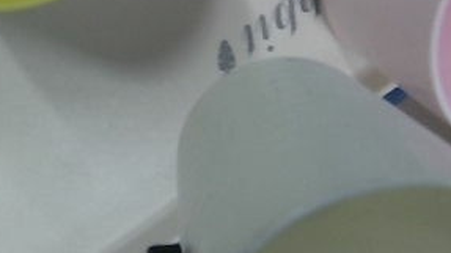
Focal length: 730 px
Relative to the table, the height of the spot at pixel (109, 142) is zero millimetres.
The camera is two hundred forty-seven millimetres above the table.
